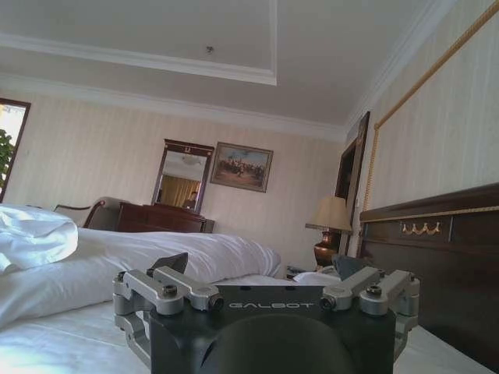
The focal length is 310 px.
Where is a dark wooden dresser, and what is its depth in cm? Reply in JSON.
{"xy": [164, 220], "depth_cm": 382.3}
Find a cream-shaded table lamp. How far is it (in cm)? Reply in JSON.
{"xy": [329, 226], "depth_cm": 269.9}
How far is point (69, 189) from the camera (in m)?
4.50
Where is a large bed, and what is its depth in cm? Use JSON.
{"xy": [71, 343], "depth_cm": 68.6}
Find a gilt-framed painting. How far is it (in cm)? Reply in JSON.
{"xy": [240, 165], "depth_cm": 429.8}
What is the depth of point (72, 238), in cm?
90.8
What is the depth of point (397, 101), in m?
2.23
